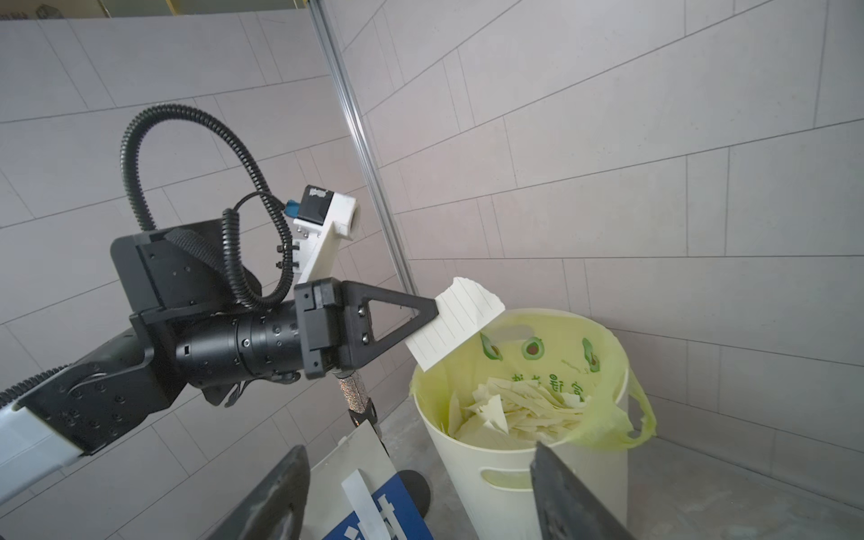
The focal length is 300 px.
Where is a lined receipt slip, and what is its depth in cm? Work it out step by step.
Pixel: (469, 306)
Edges: (409, 349), (485, 289)
Size in pixels = √((485 - 409)² + (349 - 289)²) = 97 px
True size ≈ 8.3 cm
Depth = focal length × true size / size in pixels = 300 × 8.3 / 97 = 25.7 cm
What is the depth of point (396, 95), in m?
0.653
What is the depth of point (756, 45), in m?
0.306
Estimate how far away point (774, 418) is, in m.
0.428
